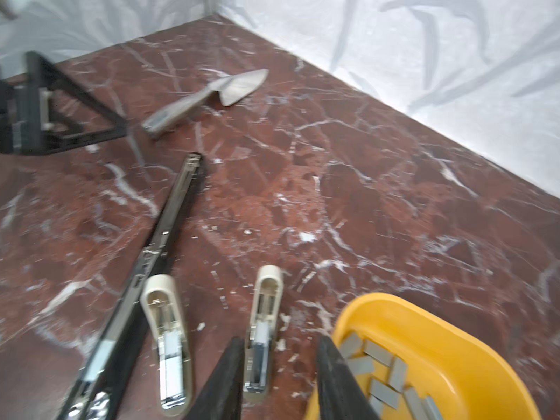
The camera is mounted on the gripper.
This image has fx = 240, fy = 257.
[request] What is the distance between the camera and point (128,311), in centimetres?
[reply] 21.4
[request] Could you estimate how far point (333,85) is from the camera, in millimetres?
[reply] 524
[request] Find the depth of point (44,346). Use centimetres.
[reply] 21.4
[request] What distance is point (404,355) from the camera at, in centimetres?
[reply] 24.7
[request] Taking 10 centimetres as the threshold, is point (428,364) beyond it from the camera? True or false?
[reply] True
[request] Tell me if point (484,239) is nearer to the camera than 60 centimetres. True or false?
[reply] True
